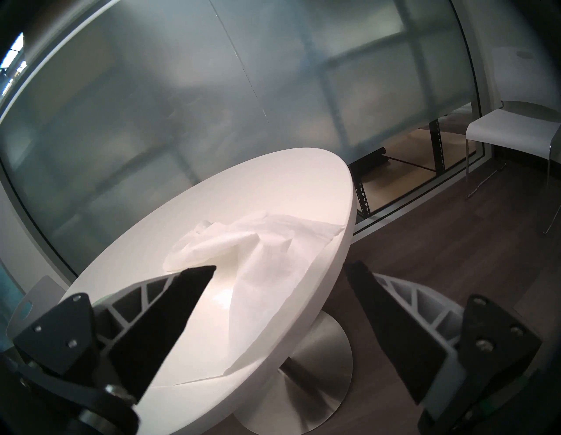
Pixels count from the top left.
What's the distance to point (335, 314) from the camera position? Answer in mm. 1013 mm or so.
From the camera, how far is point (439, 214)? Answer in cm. Roughly 118.8 cm from the viewpoint.
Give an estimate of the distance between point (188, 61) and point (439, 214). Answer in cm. My estimate is 155.0 cm.
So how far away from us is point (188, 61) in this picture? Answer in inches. 31.5 in or so.
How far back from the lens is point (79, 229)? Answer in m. It's 1.009 m away.
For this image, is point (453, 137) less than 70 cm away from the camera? no
